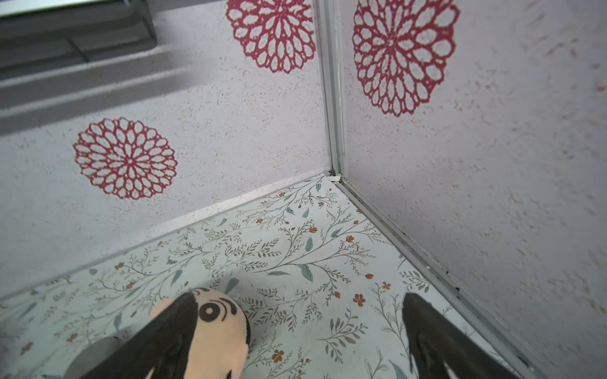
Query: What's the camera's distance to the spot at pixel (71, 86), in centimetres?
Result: approximately 36.6 cm
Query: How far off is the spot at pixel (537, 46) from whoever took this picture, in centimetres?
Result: approximately 18.7 cm
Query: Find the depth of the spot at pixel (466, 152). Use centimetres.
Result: approximately 27.4 cm
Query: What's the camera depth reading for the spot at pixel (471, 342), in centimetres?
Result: approximately 6.7 cm
